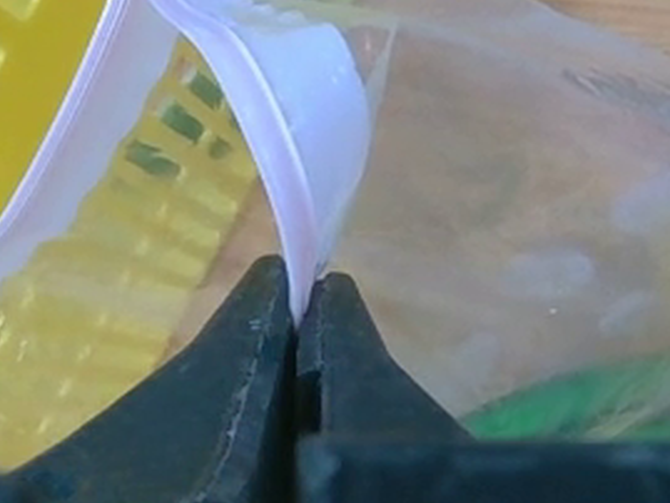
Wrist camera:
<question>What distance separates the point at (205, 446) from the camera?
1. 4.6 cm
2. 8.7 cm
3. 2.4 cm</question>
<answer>2</answer>
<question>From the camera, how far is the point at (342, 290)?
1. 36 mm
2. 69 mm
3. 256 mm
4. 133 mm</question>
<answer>4</answer>
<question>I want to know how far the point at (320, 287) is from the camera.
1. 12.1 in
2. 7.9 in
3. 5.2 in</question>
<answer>3</answer>
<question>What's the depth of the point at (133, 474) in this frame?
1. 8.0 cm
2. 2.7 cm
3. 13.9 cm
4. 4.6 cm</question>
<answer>1</answer>
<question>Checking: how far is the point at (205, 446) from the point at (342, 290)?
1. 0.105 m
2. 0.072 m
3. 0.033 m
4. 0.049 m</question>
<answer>4</answer>
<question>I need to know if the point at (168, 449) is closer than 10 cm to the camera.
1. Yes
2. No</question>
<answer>1</answer>
